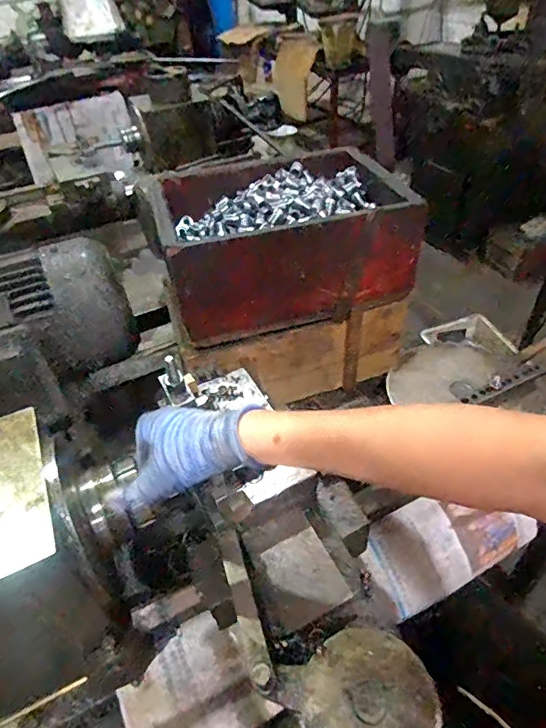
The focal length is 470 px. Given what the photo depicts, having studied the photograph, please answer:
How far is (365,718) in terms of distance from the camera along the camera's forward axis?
34.8cm

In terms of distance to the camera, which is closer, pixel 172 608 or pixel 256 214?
pixel 172 608

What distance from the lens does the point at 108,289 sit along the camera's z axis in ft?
2.151

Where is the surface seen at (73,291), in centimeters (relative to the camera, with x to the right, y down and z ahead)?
(-26.6, -9.7, 63.1)

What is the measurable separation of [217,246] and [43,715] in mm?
545

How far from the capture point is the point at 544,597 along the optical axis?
22.67 inches

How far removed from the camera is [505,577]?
1.952 ft

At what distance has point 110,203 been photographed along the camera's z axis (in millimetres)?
1133

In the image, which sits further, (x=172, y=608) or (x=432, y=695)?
(x=172, y=608)

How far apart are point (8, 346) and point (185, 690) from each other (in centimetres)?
43.8

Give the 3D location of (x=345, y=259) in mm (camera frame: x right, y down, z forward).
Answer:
(98, -142, 639)

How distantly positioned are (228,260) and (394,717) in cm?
48.6

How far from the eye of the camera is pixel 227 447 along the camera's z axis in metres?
0.353

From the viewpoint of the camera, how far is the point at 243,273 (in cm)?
61.7

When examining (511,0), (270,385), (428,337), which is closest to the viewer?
(270,385)

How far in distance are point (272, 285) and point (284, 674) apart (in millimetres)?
444

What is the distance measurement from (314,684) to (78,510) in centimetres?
23.2

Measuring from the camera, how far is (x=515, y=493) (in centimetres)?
29.7

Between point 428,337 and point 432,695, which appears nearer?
point 432,695

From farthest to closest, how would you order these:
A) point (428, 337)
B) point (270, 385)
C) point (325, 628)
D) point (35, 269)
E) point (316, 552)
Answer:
point (428, 337) → point (270, 385) → point (35, 269) → point (316, 552) → point (325, 628)

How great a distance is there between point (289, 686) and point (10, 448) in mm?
294

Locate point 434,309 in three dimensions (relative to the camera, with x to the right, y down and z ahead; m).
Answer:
(0.321, -0.109, 0.940)

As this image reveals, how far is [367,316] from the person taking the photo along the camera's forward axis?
28.46 inches
